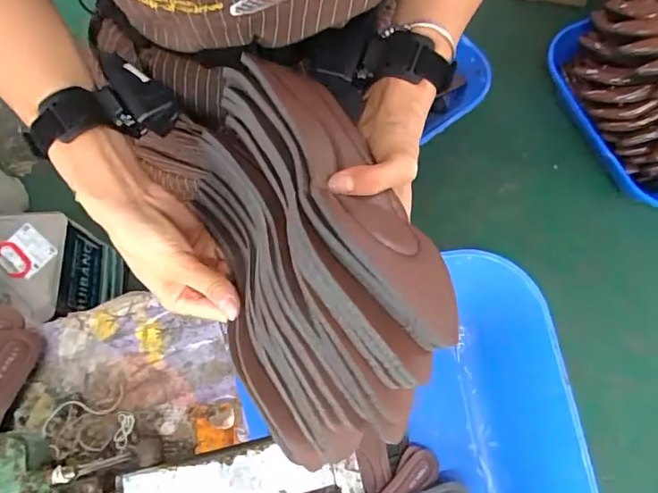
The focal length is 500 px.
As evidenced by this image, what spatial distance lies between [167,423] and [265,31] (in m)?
0.464

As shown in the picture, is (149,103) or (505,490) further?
(505,490)

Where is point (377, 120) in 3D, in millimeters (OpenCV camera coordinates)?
(36, -94, 368)

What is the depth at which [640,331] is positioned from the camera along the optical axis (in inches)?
51.32

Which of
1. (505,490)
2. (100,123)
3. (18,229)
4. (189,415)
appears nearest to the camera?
(100,123)

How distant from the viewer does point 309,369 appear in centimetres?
29.2

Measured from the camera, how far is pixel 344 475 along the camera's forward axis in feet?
1.294

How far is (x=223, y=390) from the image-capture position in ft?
1.986

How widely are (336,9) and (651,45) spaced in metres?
1.104

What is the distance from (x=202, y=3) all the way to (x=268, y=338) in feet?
0.680

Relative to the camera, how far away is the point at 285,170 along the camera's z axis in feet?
1.061

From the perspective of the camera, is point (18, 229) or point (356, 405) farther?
point (18, 229)

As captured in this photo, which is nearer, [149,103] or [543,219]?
[149,103]

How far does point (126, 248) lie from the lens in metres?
0.353

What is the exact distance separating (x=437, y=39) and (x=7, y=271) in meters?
0.995

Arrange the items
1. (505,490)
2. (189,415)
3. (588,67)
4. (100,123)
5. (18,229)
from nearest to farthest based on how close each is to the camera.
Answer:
(100,123)
(189,415)
(505,490)
(18,229)
(588,67)

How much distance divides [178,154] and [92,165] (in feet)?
0.564

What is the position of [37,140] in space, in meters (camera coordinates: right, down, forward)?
(-0.208, -0.076, 0.356)

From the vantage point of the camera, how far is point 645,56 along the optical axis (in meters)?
1.138

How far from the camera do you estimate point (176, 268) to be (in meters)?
0.350

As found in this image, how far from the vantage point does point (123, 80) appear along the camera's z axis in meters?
0.377

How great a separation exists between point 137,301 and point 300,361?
418 millimetres

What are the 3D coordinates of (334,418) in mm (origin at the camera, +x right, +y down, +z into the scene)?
(3, 101, 293)
